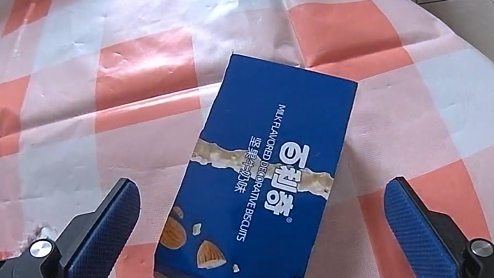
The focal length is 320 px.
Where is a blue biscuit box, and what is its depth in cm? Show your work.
Pixel: (263, 188)
Opposite edges: (186, 166), (325, 209)
Size in pixels = √((325 − 186)² + (209 − 166)²) = 145 px
Real size ≈ 5.3 cm
Depth = focal length × real size ÷ size in pixels = 320 × 5.3 ÷ 145 = 11.7 cm
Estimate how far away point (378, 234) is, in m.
0.116
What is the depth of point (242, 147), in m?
0.118
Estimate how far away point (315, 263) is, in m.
0.114
